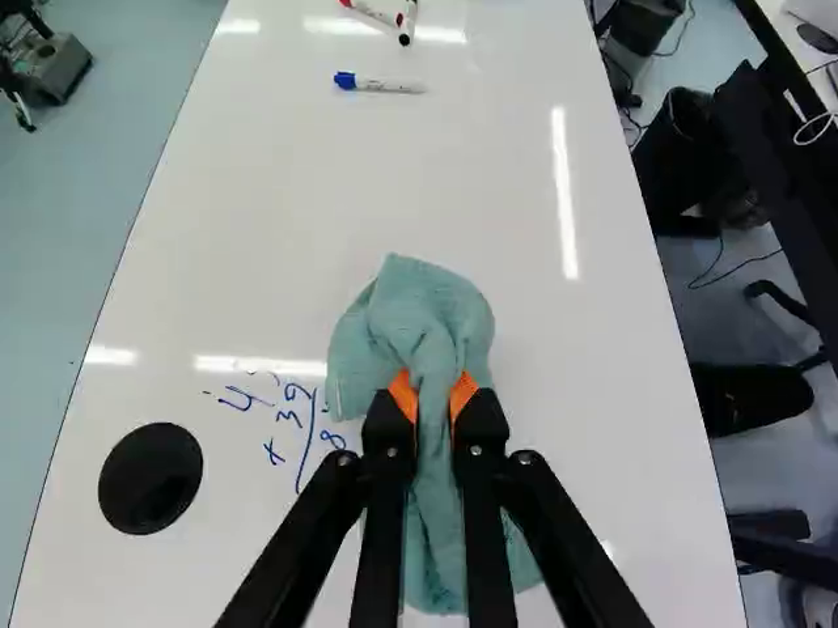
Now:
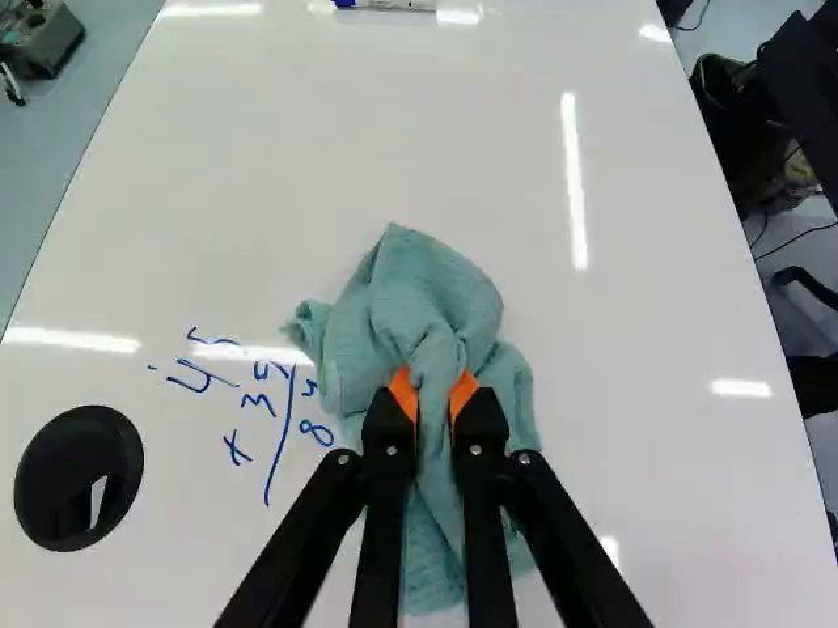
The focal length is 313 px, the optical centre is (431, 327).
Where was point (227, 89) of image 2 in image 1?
[254, 162]
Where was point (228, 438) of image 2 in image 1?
[267, 445]
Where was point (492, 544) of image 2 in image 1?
on the gripper
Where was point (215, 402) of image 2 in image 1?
[256, 417]
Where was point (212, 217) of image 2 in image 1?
[248, 271]
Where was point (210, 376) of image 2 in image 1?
[251, 398]
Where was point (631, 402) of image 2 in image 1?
[571, 413]
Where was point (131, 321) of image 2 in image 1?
[187, 355]
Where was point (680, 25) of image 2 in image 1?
[657, 51]
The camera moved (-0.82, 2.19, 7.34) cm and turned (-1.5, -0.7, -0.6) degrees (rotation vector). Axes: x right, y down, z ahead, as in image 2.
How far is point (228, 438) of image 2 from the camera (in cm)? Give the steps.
In image 1: (267, 445)
Lens distortion: small
Corrected for the turn = (267, 445) rotated by (1.5, 0.7, 0.6) degrees = (272, 433)
Parallax in x = 272 − 228 = 44 px
Pixels from centre = 272 − 431 = -159 px
Depth = (focal length × move right − pixels from centre × move ahead) ÷ parallax = (313 × (-0.82) − (-159) × 7.34) ÷ 44 = (-256.66 − (-1167.06)) ÷ 44 = 910.4 ÷ 44 = 20.7 cm
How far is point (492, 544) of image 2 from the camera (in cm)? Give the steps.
In image 1: it moves with the camera, so can't triangulate
Depth ≈ 9.4 cm
